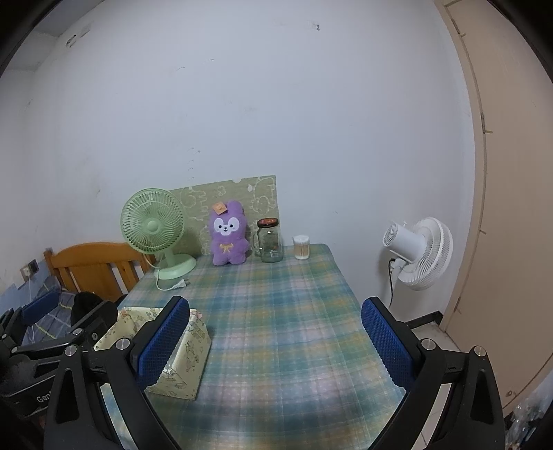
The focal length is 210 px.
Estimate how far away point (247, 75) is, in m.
0.595
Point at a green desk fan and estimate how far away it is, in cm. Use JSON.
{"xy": [152, 216], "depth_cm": 56.7}
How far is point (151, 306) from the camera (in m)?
0.531
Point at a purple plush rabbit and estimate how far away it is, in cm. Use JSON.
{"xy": [227, 227], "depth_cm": 72.1}
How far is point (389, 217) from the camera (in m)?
0.817
